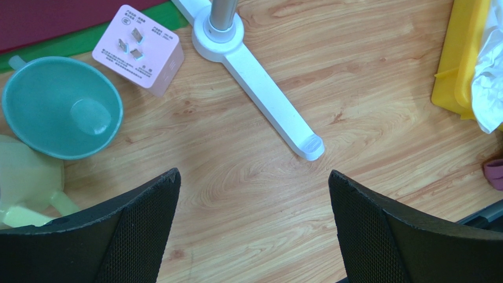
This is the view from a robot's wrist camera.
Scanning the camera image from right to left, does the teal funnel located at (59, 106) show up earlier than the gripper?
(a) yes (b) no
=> b
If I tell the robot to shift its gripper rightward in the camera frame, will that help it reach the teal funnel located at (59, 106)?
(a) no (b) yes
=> a
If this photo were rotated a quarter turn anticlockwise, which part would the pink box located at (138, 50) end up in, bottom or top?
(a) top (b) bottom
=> b
